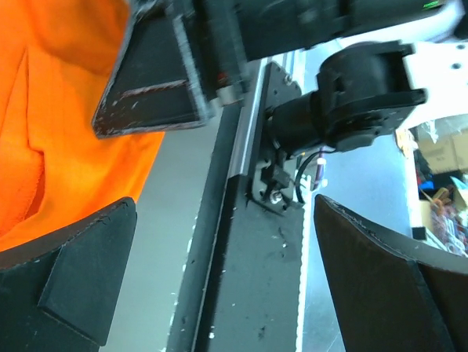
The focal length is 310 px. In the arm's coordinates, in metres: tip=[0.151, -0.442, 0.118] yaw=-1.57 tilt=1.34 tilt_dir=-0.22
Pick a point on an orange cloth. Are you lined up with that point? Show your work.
Orange cloth: at (45, 33)
Spot straight below the gripper: (126, 230)
Offset right in the picture ≈ -0.082 m
Offset up in the picture ≈ 0.110 m
Picture right, in the arm's axes = (cos(yaw), sin(yaw)) = (cos(-1.57), sin(-1.57)) = (0.001, -1.000)
Picture up, in the arm's axes = (-sin(yaw), cos(yaw)) = (1.000, 0.001)
Move = offset right * picture right + offset up * picture up = -0.082 * (0.001, -1.000) + 0.110 * (1.000, 0.001) = (0.110, 0.082) m
New position = tip + move = (0.151, -0.442) + (0.110, 0.082) = (0.261, -0.360) m
Distance to move = sqrt(0.110^2 + 0.082^2) = 0.137 m
Lined up (within 0.02 m)? 0.137 >= 0.02, so no
